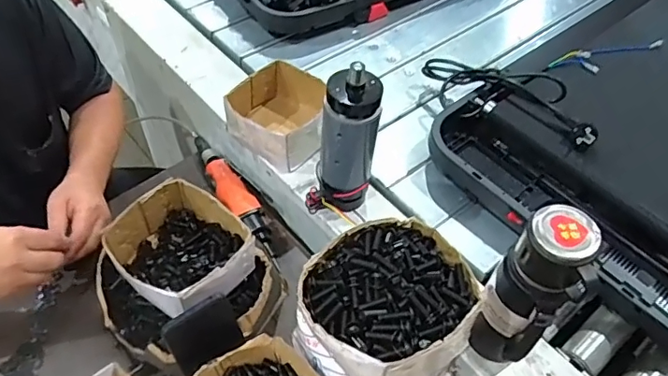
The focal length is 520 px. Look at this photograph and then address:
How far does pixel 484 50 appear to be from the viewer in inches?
39.95

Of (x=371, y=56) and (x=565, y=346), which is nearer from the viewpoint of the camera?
(x=565, y=346)

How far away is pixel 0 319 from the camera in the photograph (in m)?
0.80

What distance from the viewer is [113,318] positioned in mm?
652

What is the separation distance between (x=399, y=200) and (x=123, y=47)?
0.73m

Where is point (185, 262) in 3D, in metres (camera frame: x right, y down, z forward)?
(-0.188, 0.094, 0.663)

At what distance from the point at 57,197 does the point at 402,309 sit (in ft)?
1.83

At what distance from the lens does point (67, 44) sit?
0.85 m

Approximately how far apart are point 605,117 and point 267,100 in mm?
711

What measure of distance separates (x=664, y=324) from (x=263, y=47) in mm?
778

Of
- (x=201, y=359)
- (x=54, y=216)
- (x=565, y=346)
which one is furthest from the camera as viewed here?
(x=54, y=216)

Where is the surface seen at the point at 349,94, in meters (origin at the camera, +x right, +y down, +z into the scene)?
(0.018, -0.111, 0.623)

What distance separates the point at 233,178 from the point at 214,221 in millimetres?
129

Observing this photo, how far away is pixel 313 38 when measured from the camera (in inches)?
40.79

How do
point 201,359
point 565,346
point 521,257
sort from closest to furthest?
point 521,257, point 201,359, point 565,346

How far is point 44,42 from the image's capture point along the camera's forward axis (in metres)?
0.82

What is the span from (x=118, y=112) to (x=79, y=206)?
247mm

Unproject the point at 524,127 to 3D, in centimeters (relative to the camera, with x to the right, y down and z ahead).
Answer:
(29.7, -9.4, 81.4)

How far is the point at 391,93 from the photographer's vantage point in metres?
0.95

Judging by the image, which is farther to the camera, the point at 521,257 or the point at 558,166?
the point at 558,166

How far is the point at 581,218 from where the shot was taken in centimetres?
48.2

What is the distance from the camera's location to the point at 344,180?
2.352 ft

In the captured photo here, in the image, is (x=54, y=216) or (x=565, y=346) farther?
(x=54, y=216)
